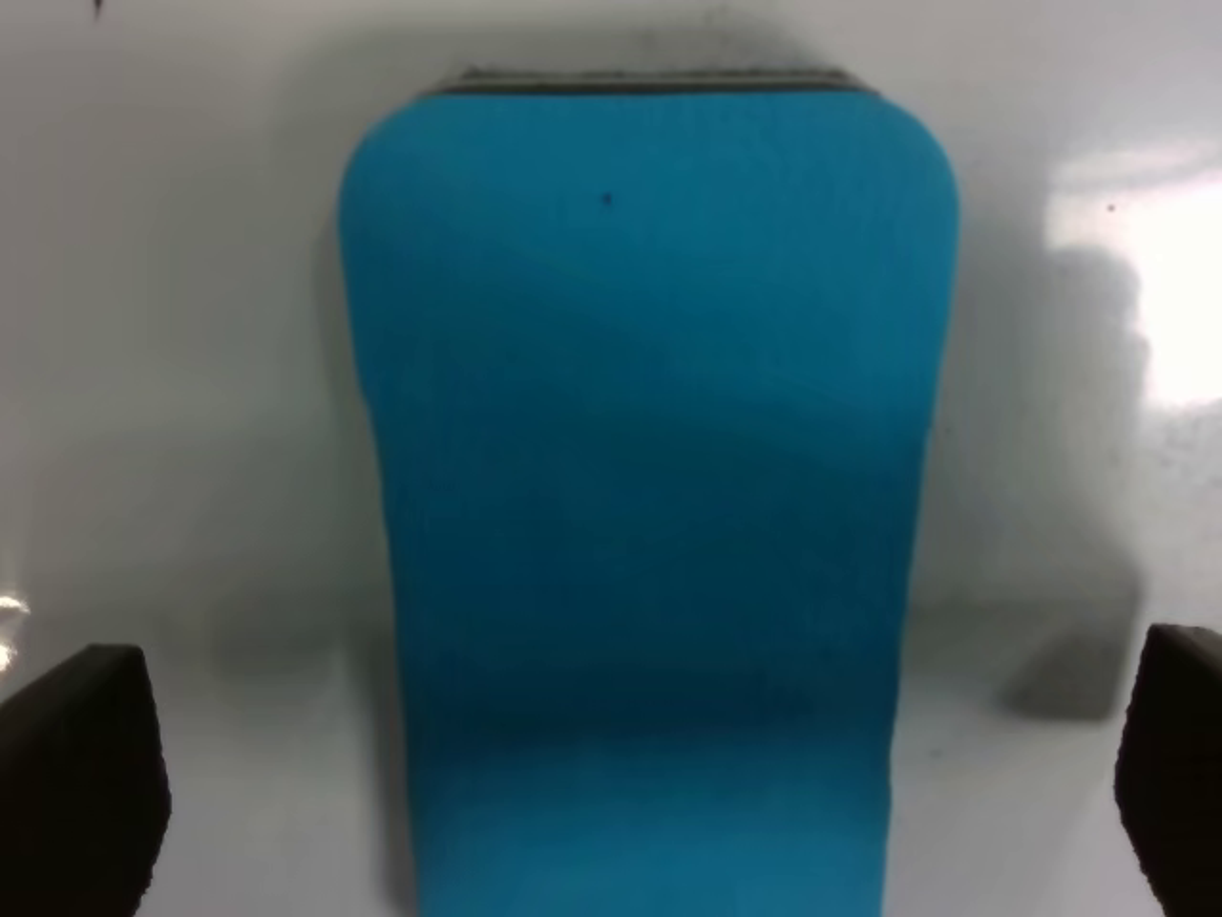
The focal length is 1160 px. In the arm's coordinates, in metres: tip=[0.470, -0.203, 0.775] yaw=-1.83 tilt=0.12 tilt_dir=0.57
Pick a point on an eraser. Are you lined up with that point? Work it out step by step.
Eraser: pixel (640, 480)
Going straight down, the gripper lands at: (646, 651)
Offset right in the image ≈ -0.001 m
Offset up in the image ≈ 0.028 m
Image right, in the arm's axes = (cos(yaw), sin(yaw)) = (cos(-1.83), sin(-1.83)) = (-0.256, -0.967)
Image up, in the arm's axes = (-sin(yaw), cos(yaw)) = (0.967, -0.256)
Move = offset right × image right + offset up × image up = -0.001 × (-0.256, -0.967) + 0.028 × (0.967, -0.256) = (0.027, -0.006) m
Target = tip + move = (0.470, -0.203) + (0.027, -0.006) = (0.497, -0.209) m
Distance to move = √(0.027² + (-0.006)²) = 0.028 m
Lined up (within 0.02 m)? 0.028 ≥ 0.02, so no
